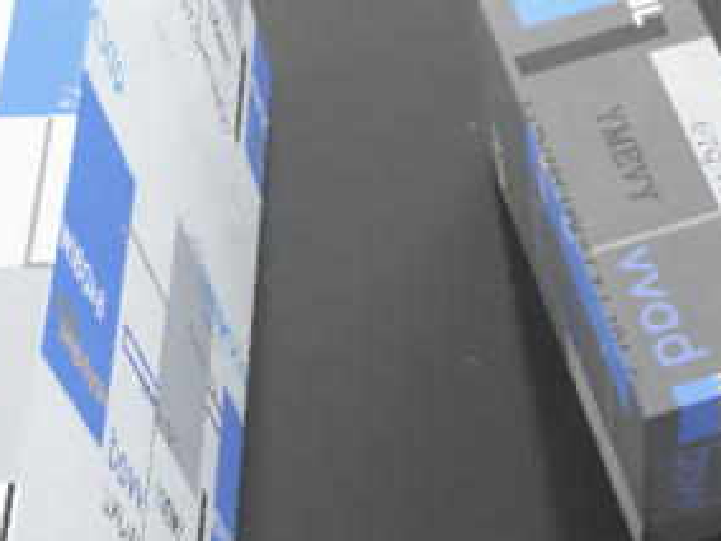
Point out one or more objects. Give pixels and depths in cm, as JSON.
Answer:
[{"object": "box", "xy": [663, 242], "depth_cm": 46.5}]

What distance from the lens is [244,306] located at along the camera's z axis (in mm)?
575

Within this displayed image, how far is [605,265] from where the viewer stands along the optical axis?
0.464 metres

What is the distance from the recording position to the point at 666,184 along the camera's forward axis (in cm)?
47.6

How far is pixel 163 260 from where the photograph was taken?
0.468 metres

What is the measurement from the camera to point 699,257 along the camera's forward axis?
461 mm

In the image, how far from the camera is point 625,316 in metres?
0.455
